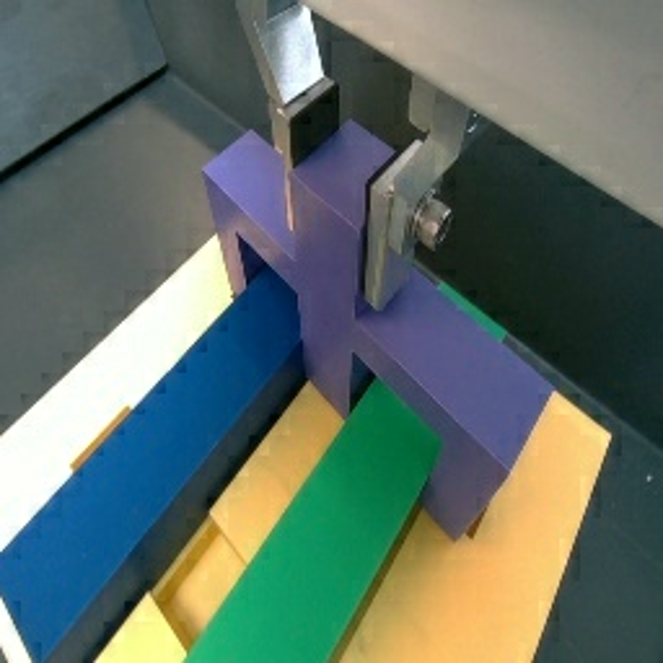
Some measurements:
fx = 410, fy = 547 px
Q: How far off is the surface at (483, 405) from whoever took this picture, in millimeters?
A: 128 millimeters
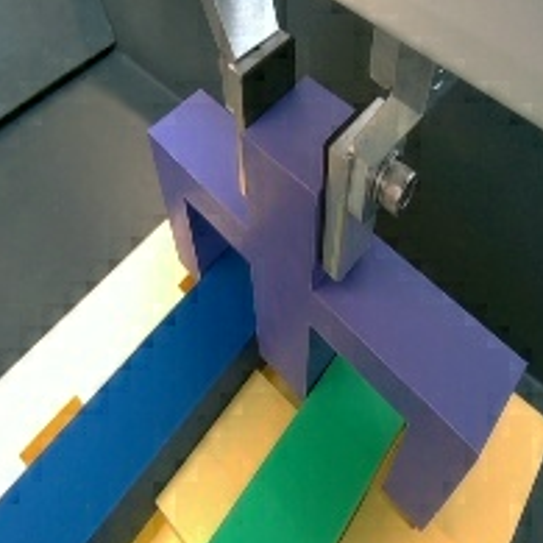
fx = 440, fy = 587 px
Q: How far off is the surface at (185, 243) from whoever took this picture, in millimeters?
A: 219 millimeters
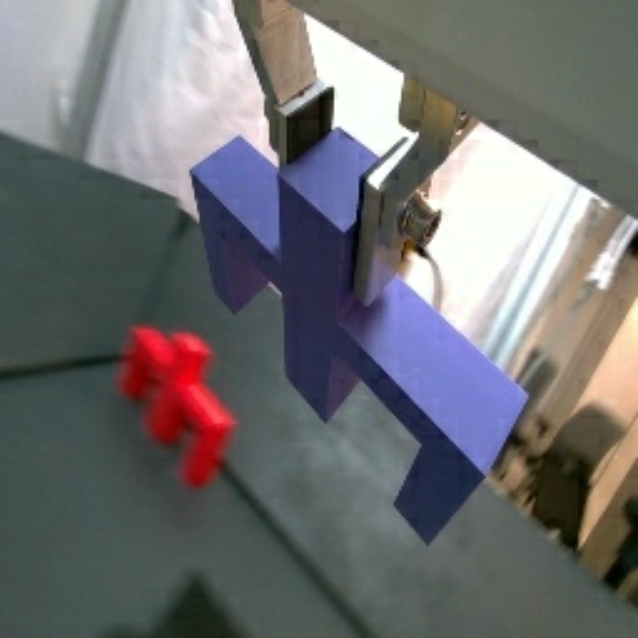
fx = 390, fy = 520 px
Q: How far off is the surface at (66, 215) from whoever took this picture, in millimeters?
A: 491 millimeters
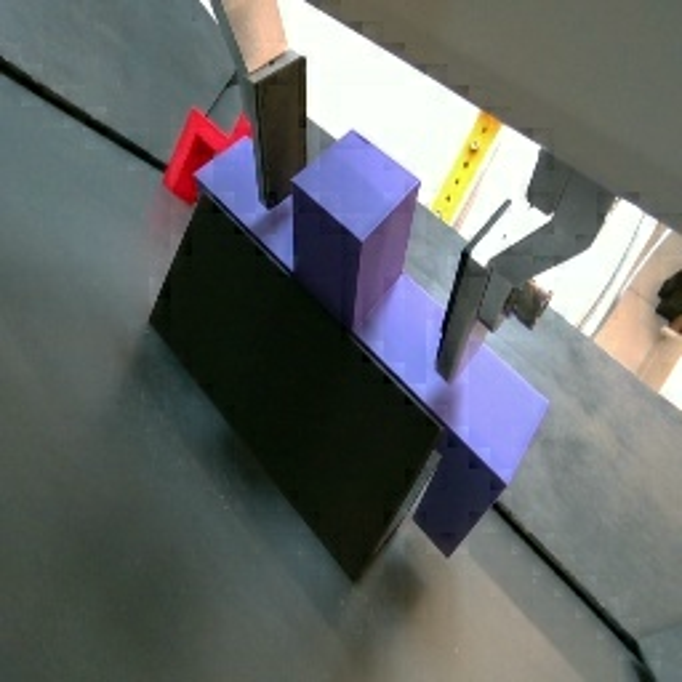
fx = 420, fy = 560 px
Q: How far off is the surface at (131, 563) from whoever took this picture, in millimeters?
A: 90 millimeters
